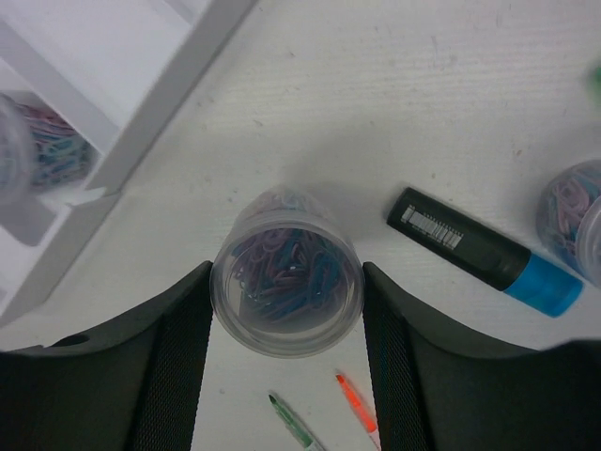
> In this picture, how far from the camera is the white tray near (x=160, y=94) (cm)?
The white tray near (x=160, y=94) is at a depth of 18.5 cm.
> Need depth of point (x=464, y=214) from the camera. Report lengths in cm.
The depth of point (x=464, y=214) is 20.2 cm.
